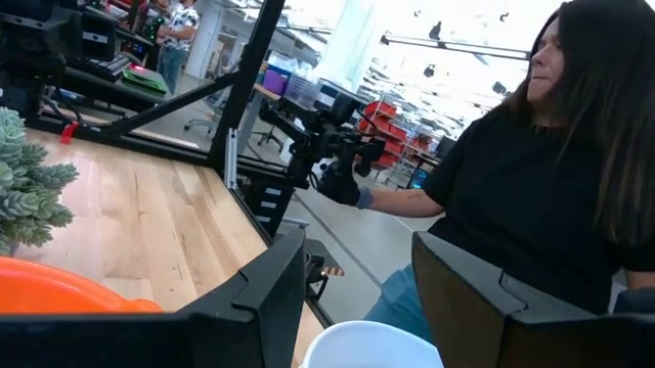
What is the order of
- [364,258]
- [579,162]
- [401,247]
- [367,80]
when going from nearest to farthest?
[579,162] → [364,258] → [401,247] → [367,80]

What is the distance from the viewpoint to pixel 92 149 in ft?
1.989

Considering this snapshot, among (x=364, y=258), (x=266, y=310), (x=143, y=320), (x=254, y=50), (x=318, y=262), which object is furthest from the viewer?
(x=364, y=258)

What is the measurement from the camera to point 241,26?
164.47 inches

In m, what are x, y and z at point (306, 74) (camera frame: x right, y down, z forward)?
(-0.199, -0.942, 2.751)

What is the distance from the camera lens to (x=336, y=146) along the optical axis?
0.847 metres

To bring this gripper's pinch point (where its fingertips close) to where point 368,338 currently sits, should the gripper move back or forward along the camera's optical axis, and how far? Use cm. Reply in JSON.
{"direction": "forward", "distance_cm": 13.6}

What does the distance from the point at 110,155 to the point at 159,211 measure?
21.0 cm

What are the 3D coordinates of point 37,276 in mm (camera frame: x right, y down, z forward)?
(-126, 38, 141)

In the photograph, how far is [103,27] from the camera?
18.79 inches

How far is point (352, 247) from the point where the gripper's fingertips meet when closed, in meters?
3.154

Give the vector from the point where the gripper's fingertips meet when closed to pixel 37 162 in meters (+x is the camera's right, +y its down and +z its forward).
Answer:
(-0.244, -0.039, 0.152)

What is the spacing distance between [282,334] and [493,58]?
486.0 centimetres

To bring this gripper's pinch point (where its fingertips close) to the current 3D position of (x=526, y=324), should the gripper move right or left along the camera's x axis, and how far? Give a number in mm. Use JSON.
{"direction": "right", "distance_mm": 23}

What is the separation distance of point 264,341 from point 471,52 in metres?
4.911

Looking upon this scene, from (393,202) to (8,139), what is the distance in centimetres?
67.7

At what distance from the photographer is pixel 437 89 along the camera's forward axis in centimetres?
456.1

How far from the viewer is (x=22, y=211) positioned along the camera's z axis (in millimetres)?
227

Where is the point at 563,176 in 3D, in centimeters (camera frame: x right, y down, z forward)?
(38.8, -1.8, 54.7)

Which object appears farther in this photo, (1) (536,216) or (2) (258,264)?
(1) (536,216)

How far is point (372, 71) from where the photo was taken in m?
4.993

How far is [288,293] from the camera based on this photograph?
78 mm

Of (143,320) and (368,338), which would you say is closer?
(143,320)

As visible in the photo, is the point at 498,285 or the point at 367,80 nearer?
the point at 498,285

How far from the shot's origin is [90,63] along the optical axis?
0.870 metres

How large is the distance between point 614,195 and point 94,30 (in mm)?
816

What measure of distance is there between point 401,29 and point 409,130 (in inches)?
57.66
